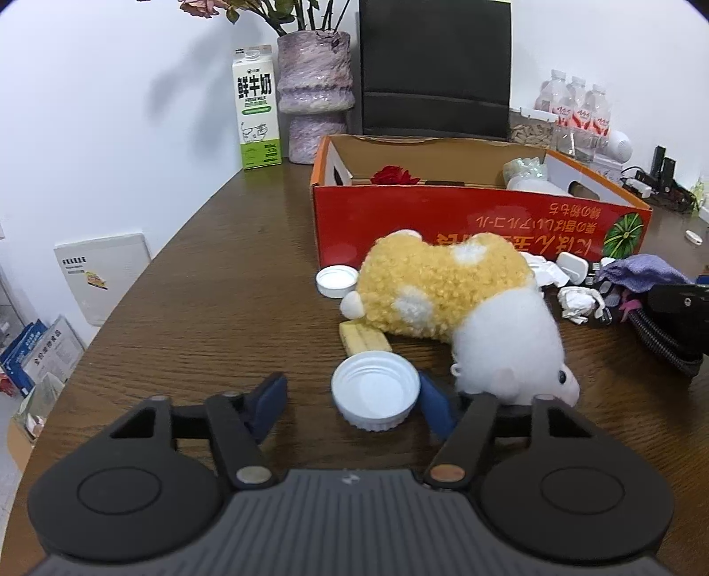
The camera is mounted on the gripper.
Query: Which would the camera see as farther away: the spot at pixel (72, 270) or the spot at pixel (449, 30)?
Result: Looks like the spot at pixel (72, 270).
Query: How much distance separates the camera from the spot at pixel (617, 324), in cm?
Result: Somewhere near 19.5 cm.
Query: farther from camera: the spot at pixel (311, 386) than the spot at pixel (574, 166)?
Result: no
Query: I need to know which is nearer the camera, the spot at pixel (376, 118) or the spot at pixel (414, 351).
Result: The spot at pixel (414, 351) is closest.
